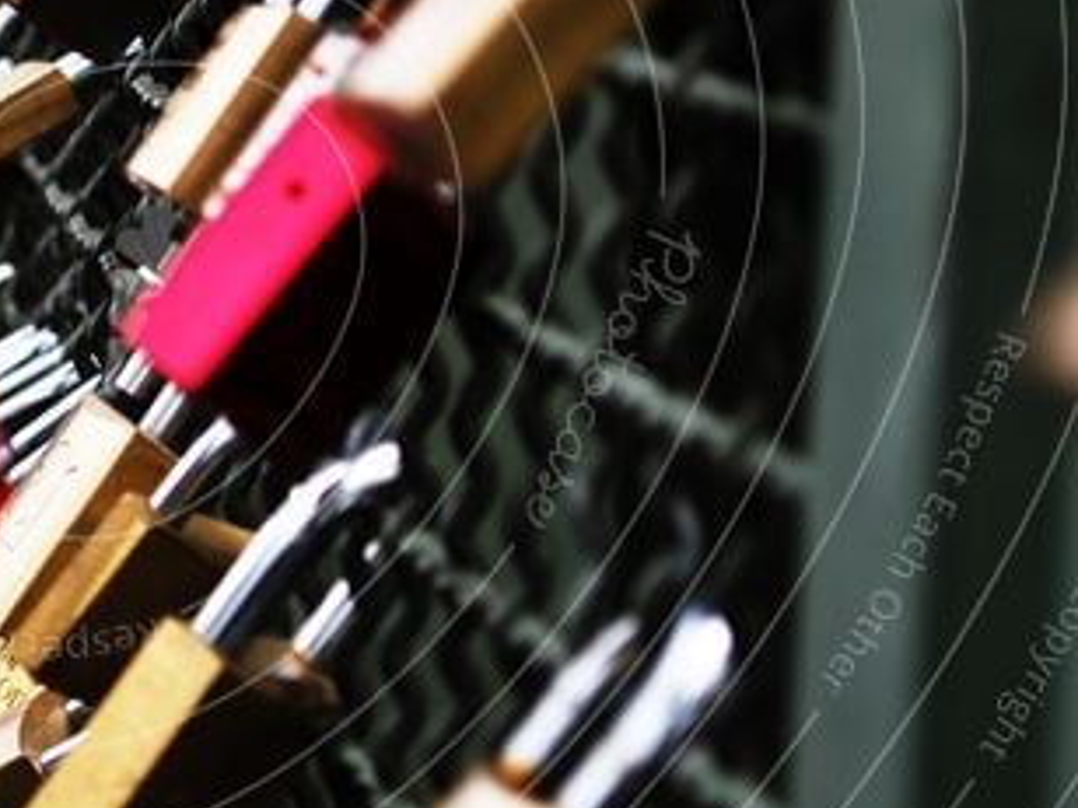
What depth does the camera see the red padlock at 302,285 at? In cm, please. Round it.
70 centimetres

How wide should I open the fingers to get around the red padlock at 302,285? In cm, please. Round it.
3 centimetres

